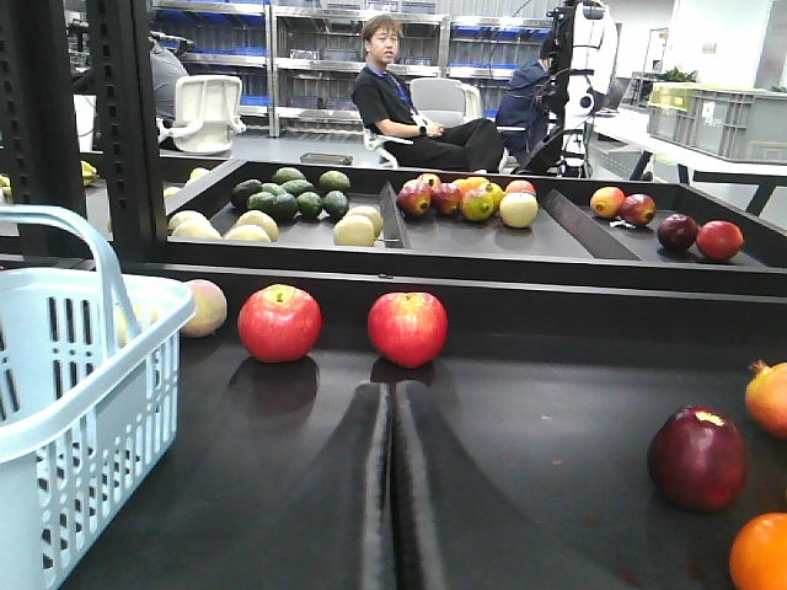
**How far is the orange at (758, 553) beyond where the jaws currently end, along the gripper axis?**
Around 21.6 centimeters.

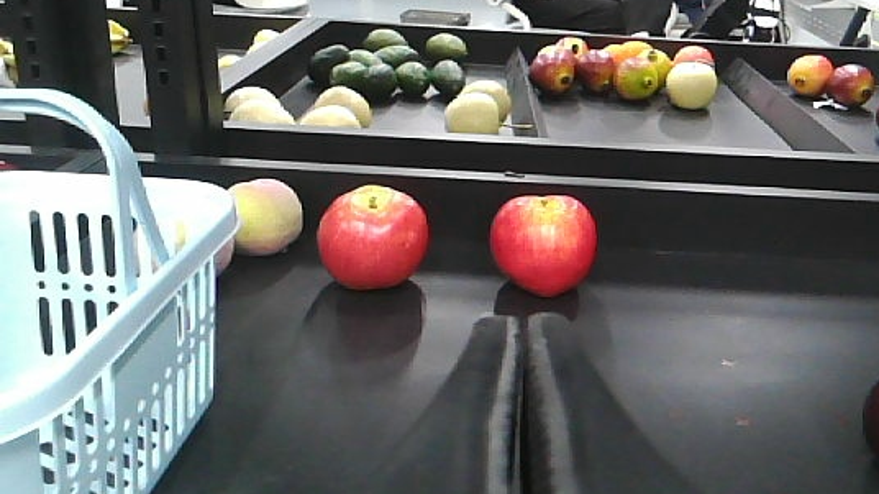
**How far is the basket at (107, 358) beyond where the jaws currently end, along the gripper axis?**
Around 22.1 centimeters.

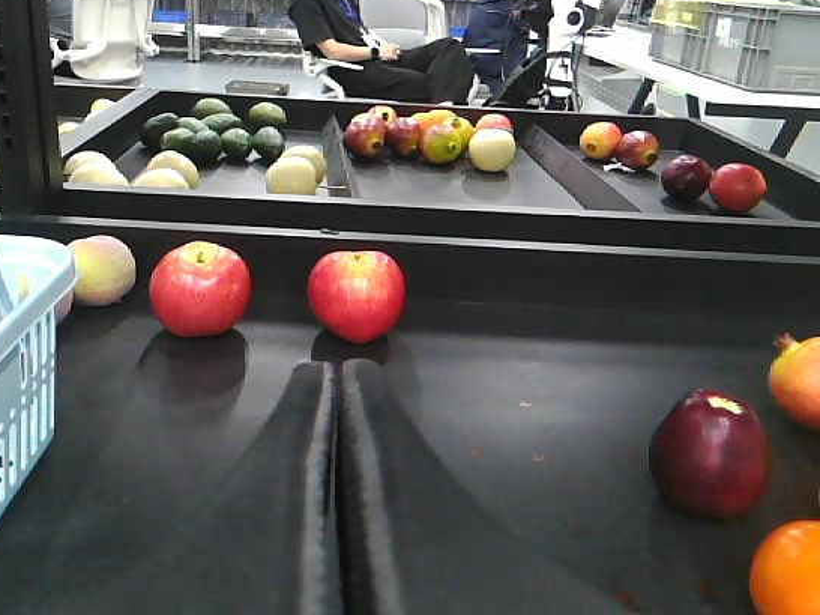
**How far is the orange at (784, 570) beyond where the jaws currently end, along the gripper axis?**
Around 21.6 centimeters.

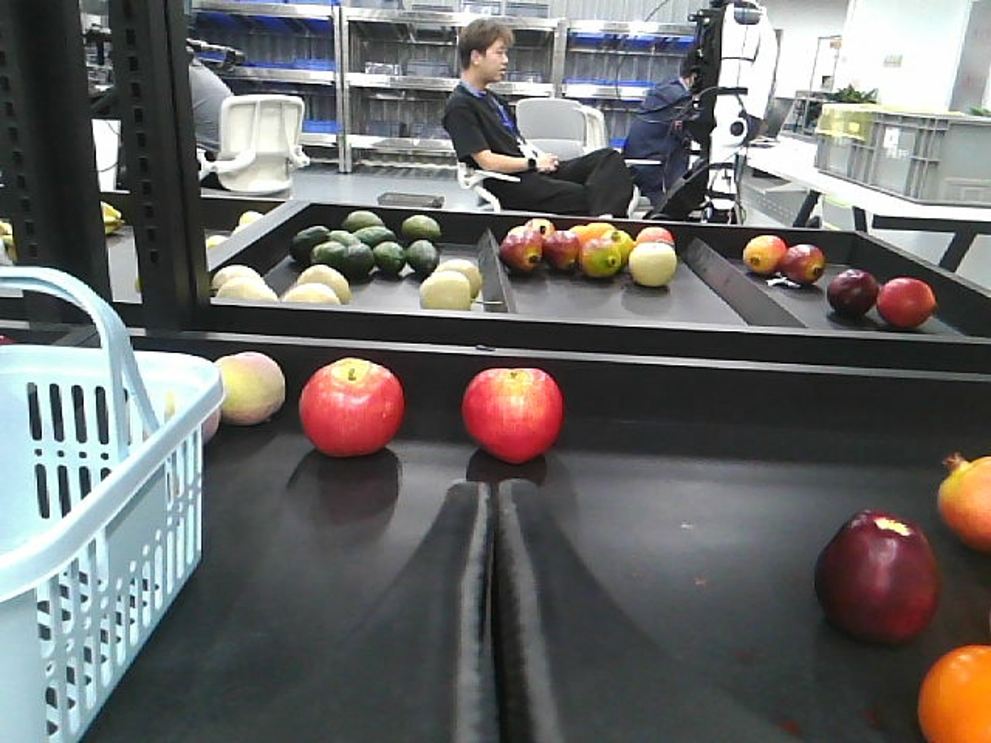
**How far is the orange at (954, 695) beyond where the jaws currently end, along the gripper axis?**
Around 21.6 centimeters.

